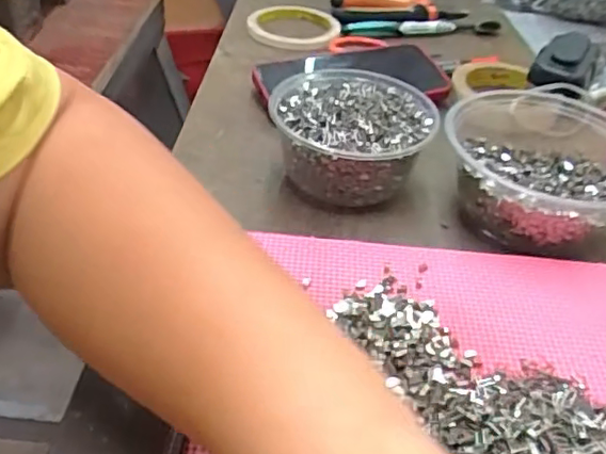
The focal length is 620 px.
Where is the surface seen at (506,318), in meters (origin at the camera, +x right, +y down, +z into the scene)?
(0.113, 0.050, 0.342)

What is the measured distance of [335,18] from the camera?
0.66m

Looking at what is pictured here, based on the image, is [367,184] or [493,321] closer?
[493,321]

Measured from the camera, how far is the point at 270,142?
0.49 m

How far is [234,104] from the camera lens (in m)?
0.53

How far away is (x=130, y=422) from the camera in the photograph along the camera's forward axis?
298 mm

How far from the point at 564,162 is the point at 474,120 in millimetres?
90

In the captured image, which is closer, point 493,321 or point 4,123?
point 4,123

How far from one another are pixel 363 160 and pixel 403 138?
34 mm

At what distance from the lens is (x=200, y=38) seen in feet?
4.09

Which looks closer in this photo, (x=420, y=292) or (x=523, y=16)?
(x=420, y=292)

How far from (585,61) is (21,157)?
1.645 feet

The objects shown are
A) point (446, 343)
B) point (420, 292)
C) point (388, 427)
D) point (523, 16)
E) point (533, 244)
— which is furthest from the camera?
point (523, 16)

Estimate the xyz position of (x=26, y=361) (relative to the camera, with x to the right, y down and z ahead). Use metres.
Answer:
(-0.512, 0.249, 1.181)

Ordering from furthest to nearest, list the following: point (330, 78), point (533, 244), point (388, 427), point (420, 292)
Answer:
point (330, 78) → point (533, 244) → point (420, 292) → point (388, 427)

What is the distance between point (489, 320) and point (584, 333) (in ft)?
0.17

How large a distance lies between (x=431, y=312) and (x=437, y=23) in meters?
0.43

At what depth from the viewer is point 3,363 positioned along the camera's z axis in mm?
1176

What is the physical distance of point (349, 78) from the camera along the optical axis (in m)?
0.46

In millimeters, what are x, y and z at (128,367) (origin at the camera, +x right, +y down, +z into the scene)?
(-59, 48, 215)

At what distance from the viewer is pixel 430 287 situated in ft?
1.17

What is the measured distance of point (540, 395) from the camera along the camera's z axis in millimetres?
286

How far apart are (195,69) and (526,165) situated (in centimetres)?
96.3
